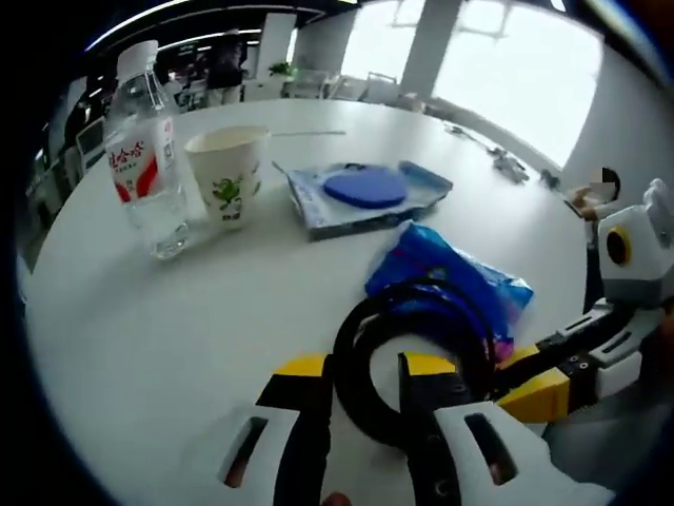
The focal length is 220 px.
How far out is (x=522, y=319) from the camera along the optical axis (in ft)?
0.579

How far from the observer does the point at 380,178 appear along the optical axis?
28.0 centimetres

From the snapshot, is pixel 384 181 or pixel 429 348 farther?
pixel 384 181

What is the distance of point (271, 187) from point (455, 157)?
0.496 meters

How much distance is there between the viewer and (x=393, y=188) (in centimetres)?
26.7

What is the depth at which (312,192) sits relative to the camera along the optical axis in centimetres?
22.0

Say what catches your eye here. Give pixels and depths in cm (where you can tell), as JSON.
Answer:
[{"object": "round white table", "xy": [211, 306], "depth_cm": 12.8}, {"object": "clear water bottle", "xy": [142, 158]}, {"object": "coiled black cable", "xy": [416, 337]}, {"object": "paper cup", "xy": [229, 174], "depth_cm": 13.6}, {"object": "blue plastic packet", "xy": [453, 269], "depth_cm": 15.9}]

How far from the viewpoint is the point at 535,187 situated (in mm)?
668

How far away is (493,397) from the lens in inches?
4.25

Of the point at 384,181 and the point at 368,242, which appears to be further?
the point at 384,181

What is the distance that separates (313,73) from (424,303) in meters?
3.411

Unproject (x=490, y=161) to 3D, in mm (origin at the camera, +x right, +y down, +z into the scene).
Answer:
(476, -355, 653)

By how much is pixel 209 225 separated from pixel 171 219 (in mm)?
49

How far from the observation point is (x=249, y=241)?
17.5cm

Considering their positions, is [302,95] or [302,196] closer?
[302,196]

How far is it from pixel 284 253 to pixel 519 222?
1.322 feet

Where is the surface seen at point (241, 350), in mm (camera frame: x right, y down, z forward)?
(-72, 55, 115)

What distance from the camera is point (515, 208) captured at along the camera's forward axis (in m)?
0.386
